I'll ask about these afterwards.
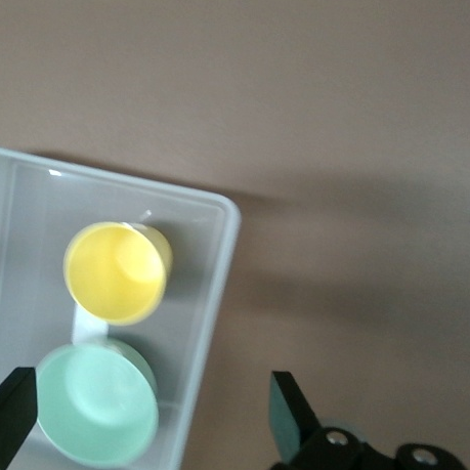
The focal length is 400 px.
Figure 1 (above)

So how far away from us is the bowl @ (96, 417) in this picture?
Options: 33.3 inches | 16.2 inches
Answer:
16.2 inches
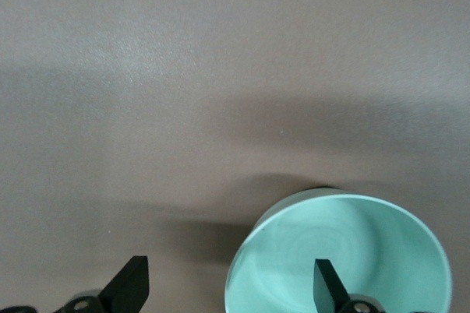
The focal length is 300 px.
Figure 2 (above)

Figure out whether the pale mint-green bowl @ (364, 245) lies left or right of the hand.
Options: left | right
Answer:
right
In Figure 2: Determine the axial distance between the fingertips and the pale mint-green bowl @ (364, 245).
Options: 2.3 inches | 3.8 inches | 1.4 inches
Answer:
1.4 inches
